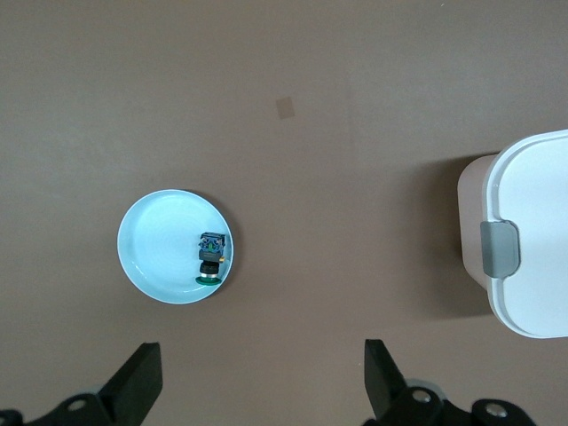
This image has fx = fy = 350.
the blue plate depth estimate (mm)	553
the grey clip depth estimate (mm)	379
real distance the grey clip at (500, 249) to the blue plate at (156, 244) (mm)	479
the grey clip end-to-end length (mm)	67
